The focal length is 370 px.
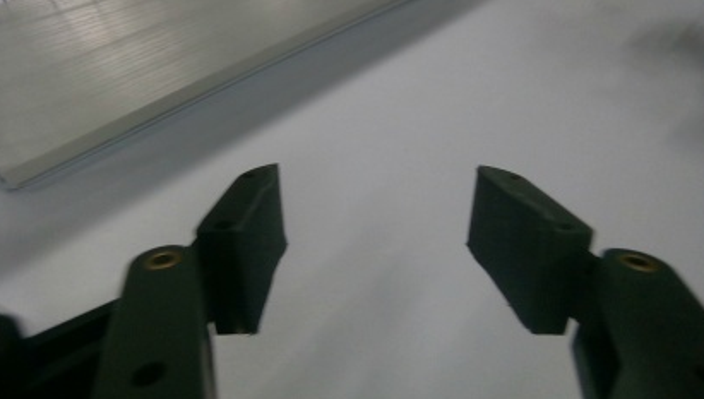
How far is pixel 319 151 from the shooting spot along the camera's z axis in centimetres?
21.1

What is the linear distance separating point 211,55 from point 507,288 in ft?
0.721

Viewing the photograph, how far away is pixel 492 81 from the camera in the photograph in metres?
0.259

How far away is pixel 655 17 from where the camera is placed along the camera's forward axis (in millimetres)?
325

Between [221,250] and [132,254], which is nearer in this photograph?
[221,250]

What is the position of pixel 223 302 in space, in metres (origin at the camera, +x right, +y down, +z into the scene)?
(-0.027, 0.022, 0.078)

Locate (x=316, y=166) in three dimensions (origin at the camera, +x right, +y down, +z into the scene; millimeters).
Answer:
(-20, -18, 205)

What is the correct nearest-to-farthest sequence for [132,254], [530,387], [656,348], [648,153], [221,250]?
[656,348], [221,250], [530,387], [132,254], [648,153]

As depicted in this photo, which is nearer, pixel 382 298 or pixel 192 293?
pixel 192 293

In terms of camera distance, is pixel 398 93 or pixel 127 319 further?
pixel 398 93

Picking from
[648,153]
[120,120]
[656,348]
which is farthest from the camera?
[648,153]

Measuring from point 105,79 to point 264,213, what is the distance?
0.612 ft

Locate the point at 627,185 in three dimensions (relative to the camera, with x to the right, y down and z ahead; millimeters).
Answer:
(158, -8, 211)

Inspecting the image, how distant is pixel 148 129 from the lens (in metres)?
0.213

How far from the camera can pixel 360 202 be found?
0.192 metres

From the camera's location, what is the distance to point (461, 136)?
0.225 metres

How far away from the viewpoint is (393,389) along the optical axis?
141 mm

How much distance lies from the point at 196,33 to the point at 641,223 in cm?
29.0

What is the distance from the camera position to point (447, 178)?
20.6 cm

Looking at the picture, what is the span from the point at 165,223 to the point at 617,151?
26.2 cm

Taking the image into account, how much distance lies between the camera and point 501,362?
15.0cm

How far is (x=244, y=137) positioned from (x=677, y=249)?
0.239 metres

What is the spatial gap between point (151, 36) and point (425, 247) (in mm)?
218
